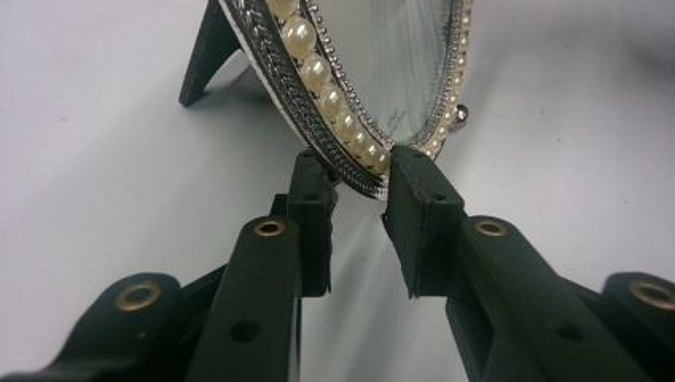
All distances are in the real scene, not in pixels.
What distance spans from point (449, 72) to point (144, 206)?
133 mm

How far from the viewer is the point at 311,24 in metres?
0.071

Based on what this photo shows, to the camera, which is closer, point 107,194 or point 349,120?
point 349,120

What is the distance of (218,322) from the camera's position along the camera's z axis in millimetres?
51

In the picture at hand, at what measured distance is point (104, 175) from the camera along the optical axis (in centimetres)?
14.8

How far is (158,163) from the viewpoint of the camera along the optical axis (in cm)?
15.2

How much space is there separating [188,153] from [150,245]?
0.148 feet

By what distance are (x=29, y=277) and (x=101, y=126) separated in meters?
0.072

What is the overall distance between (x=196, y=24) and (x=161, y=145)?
93mm

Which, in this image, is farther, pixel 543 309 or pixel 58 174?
pixel 58 174

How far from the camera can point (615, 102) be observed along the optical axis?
0.183 meters

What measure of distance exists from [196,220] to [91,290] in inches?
1.67

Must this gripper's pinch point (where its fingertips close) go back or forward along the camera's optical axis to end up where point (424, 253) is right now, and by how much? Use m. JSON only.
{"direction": "back", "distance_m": 0.030}

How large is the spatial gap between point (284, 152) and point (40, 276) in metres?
0.102

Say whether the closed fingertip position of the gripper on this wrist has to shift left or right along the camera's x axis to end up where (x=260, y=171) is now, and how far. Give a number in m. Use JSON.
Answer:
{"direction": "left", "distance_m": 0.039}

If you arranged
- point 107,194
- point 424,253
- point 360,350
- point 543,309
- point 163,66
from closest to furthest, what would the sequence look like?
point 543,309 < point 424,253 < point 360,350 < point 107,194 < point 163,66

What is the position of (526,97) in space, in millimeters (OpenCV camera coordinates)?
(100, -50, 182)

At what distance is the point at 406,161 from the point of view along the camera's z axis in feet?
0.302

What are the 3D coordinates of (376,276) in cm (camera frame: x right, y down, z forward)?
(1.4, 3.2, 12.9)

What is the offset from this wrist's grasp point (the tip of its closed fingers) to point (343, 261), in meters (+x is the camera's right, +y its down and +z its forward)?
(-0.003, 0.032, 0.024)

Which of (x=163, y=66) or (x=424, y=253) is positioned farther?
(x=163, y=66)

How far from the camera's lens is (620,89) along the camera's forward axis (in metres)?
0.189

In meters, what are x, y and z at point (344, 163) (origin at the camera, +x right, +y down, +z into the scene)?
(0.002, -0.007, 0.087)

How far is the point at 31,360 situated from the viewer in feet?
0.362

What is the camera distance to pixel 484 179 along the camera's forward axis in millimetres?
154

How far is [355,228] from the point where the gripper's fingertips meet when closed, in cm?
3.7

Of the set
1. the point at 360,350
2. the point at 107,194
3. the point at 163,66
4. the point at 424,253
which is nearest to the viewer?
the point at 424,253
